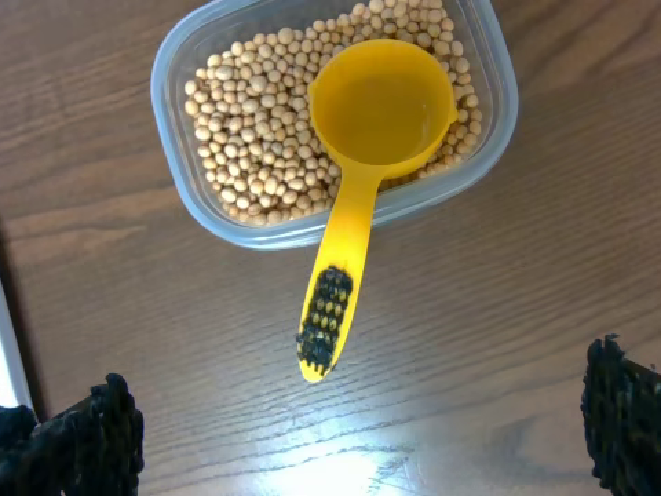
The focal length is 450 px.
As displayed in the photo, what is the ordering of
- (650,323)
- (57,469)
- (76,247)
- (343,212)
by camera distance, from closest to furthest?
(57,469), (343,212), (650,323), (76,247)

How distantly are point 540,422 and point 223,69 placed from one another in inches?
10.36

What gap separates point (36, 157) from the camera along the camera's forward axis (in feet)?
0.944

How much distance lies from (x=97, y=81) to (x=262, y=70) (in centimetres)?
12.9

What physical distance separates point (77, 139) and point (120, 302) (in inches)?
4.19

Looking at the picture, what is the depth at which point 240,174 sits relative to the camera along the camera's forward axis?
0.220 m

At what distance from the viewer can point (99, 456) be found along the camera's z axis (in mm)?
86

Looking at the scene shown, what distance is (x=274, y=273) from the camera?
10.80 inches

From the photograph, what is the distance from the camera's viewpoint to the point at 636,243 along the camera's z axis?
10.07 inches

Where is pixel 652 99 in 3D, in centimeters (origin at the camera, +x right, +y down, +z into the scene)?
(19.1, -8.8, 25.6)

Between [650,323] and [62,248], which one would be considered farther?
[62,248]

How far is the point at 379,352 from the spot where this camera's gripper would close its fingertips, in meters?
0.178

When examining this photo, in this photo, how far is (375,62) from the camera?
21.0 centimetres

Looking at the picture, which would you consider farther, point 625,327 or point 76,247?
point 76,247

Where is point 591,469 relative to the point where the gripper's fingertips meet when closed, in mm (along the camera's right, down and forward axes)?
(46, 7, -13)

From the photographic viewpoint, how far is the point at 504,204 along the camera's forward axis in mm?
263

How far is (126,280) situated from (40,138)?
107 mm

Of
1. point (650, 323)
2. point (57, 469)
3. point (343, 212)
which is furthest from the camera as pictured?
point (650, 323)

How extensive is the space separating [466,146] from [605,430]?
160mm

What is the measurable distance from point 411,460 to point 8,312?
0.268 meters

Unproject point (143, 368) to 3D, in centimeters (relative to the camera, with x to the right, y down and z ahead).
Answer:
(-11.6, 7.5, 28.1)

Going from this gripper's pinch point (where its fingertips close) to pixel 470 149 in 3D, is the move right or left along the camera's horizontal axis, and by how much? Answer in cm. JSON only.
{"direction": "right", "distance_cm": 6.4}

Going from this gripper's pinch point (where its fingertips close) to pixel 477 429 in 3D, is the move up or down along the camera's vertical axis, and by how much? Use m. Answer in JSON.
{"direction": "down", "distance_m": 0.074}

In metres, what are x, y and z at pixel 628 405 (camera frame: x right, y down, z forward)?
(0.050, 0.027, 0.073)

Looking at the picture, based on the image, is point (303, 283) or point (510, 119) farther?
point (303, 283)

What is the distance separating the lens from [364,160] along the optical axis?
0.208 meters

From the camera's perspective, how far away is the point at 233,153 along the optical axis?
8.61 inches
